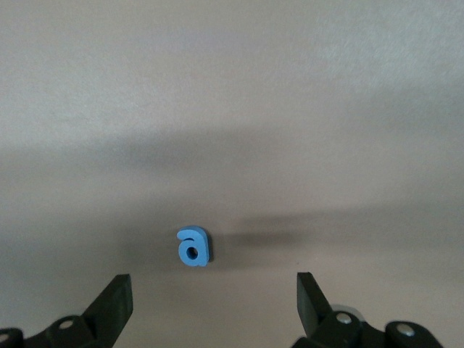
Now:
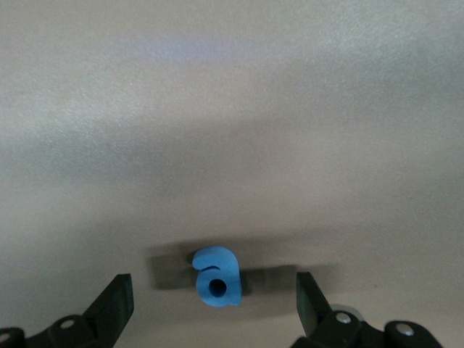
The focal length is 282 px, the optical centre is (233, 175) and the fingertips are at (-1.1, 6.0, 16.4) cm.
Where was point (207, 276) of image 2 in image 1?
[185, 244]
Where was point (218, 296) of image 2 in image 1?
[192, 258]
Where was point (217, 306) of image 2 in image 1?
[191, 265]
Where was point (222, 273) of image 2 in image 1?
[195, 243]
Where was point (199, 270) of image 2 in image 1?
[181, 239]
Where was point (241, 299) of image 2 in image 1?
[207, 262]
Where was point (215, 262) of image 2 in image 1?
[192, 235]
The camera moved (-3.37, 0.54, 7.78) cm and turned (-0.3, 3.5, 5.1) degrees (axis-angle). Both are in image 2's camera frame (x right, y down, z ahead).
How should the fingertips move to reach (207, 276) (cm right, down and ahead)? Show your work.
Same point in image 1: (185, 244)
Lens distortion: small
Without the rotation = (185, 244) rotated by (0.3, -3.5, -5.1) degrees = (174, 248)
Shift in x = 174 - 207 = -33 px
Pixels from centre = 174 - 233 = -59 px
Depth = (focal length × move right - pixels from centre × move ahead) / shift = (282 × (-3.37) - (-59) × 7.78) / (-33) = (-950.34 - (-459.02)) / (-33) = -491.32 / (-33) = 14.9 cm
Right of the camera = (x - centre x) × depth / focal length = (207 - 233) × 14.9 / 282 = -1.4 cm
Down from the camera = (y - centre y) × depth / focal length = (276 - 175) × 14.9 / 282 = 5.3 cm
From the fingertips = (right, down, depth) - fingertips = (-1.4, 5.3, 14.9) - (-1.1, 6.0, 16.4) = (-0.3, -0.7, -1.5) cm
If I closed now, would that point be between the fingertips? yes
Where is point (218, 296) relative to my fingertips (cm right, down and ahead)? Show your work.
Same point in image 1: (192, 258)
Lens distortion: small
Without the rotation = (192, 258) rotated by (0.3, -3.5, -5.1) degrees = (182, 261)
Shift in x = 182 - 218 = -36 px
Pixels from centre = 182 - 233 = -51 px
Depth = (focal length × move right - pixels from centre × move ahead) / shift = (282 × (-3.37) - (-51) × 7.78) / (-36) = (-950.34 - (-396.78)) / (-36) = -553.56 / (-36) = 15.4 cm
Right of the camera = (x - centre x) × depth / focal length = (218 - 233) × 15.4 / 282 = -0.8 cm
Down from the camera = (y - centre y) × depth / focal length = (296 - 175) × 15.4 / 282 = 6.6 cm
From the fingertips = (right, down, depth) - fingertips = (-0.8, 6.6, 15.4) - (-1.1, 6.0, 16.4) = (0.3, 0.6, -1.0) cm
If I closed now, would that point be between the fingertips? yes
